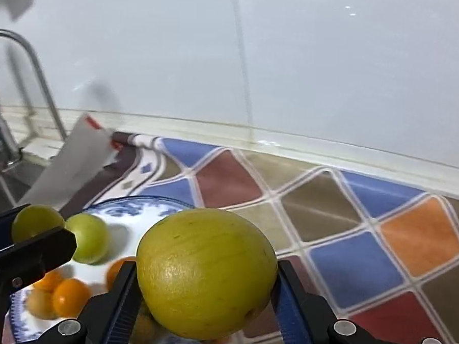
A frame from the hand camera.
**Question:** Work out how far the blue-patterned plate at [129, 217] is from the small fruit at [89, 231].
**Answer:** 6.4 cm

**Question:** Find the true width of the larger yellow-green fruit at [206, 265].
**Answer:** 4.7 cm

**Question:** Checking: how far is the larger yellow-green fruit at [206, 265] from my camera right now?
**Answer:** 9.4 cm

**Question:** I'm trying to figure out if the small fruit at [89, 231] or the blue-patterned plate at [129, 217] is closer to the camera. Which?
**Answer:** the small fruit

